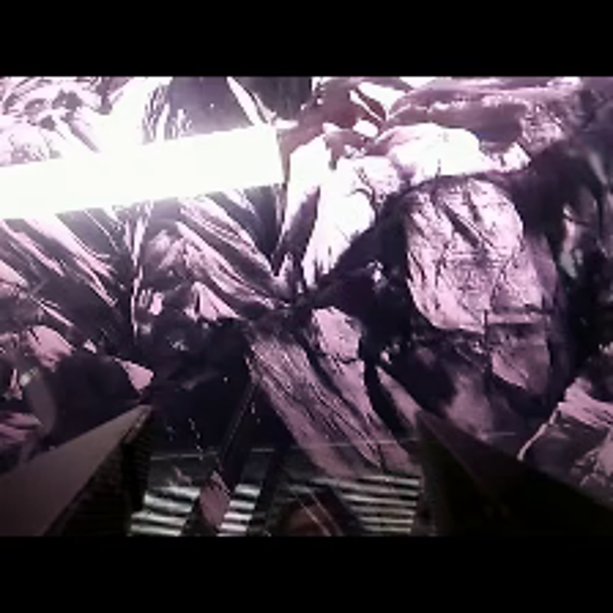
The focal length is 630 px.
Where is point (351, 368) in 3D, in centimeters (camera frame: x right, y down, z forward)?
(4.9, 1.6, 35.8)

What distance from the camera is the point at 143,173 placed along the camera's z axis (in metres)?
0.328

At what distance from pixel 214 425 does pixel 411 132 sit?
21.1 cm

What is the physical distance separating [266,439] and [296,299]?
0.101m

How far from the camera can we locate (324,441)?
0.388 meters

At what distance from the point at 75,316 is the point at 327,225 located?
165 mm

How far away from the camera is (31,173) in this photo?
0.341 metres

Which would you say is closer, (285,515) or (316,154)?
(316,154)

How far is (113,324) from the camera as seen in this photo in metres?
0.378

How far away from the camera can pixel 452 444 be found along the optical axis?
0.473 ft

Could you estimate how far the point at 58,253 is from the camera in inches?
14.23

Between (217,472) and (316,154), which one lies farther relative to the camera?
(217,472)

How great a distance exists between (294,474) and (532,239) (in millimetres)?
203

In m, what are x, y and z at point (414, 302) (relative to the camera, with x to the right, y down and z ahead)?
(0.078, -0.020, 0.331)

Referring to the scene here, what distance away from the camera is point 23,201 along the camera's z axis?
350mm

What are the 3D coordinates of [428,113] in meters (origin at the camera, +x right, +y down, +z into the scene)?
(0.073, -0.103, 0.285)

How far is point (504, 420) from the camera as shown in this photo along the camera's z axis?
0.353 metres

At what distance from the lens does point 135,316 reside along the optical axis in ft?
1.221

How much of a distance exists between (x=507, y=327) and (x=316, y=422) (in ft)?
0.408

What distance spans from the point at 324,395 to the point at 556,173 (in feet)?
0.554
